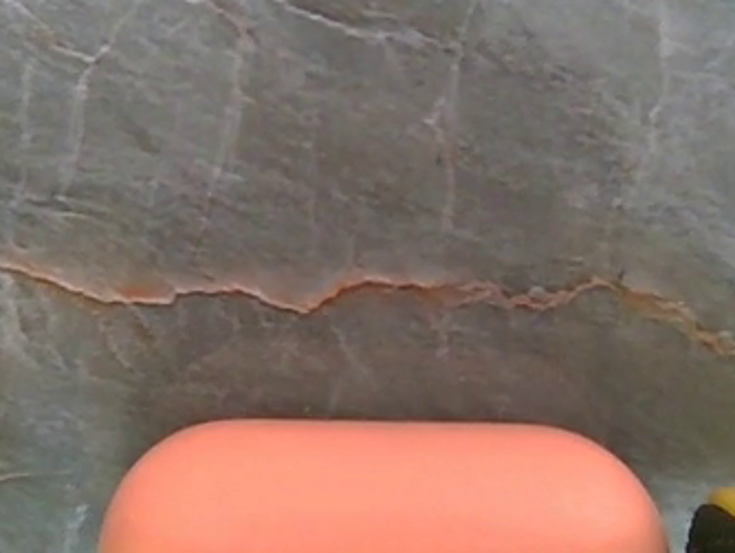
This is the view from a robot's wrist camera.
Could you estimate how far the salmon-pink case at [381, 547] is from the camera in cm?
8.6
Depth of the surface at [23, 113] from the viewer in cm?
9.1
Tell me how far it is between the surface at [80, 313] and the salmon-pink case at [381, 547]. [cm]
4.2
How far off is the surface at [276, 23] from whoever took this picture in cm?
8.9
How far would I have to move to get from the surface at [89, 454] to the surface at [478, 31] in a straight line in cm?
6.6
